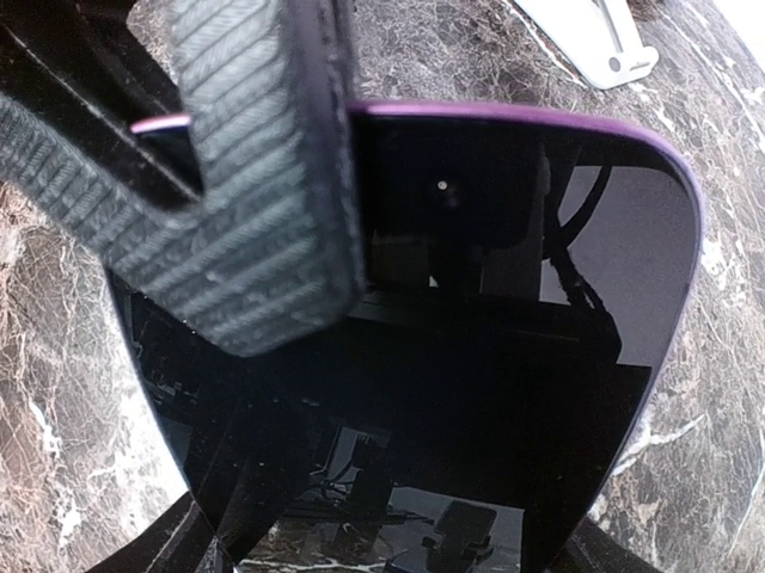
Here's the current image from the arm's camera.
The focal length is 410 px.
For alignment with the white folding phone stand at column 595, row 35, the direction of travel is right.
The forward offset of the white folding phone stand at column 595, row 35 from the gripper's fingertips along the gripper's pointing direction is 18 cm.
